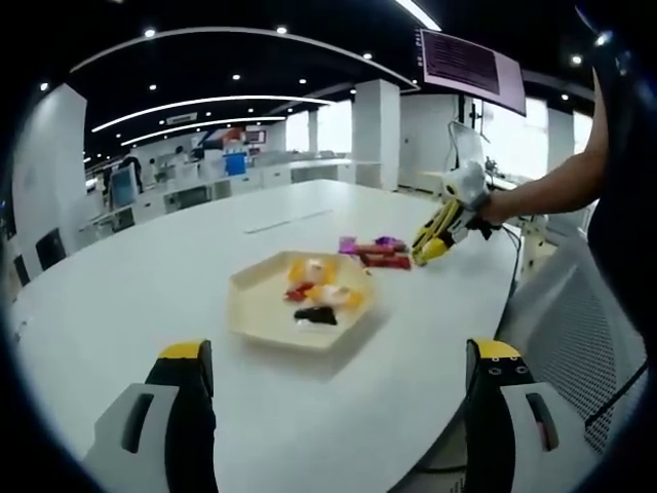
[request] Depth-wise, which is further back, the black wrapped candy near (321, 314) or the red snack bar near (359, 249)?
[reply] The red snack bar.
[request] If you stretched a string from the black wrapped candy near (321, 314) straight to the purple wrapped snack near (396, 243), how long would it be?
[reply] 0.255m.
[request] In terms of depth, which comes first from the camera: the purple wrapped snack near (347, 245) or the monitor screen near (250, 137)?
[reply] The purple wrapped snack.
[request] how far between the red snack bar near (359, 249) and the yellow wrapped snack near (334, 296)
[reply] 0.174m.
